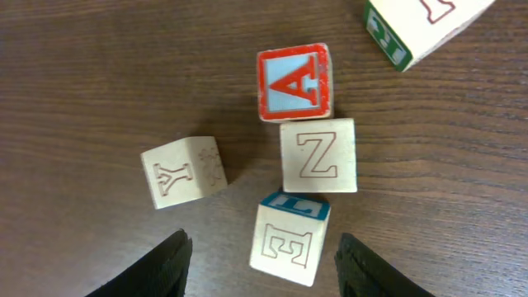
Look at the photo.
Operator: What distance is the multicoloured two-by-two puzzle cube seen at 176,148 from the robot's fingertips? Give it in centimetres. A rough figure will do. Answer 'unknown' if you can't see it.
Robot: unknown
